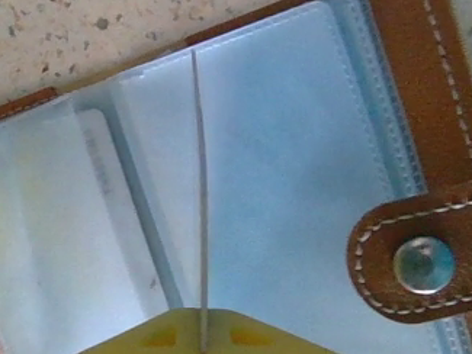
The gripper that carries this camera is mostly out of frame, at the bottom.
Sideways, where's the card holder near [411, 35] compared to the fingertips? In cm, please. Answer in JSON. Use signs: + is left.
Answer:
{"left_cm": -4.1}
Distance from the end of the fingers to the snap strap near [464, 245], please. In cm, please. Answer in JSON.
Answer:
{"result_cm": 4.9}
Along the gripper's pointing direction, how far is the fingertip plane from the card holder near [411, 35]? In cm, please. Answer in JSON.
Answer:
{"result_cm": 4.2}
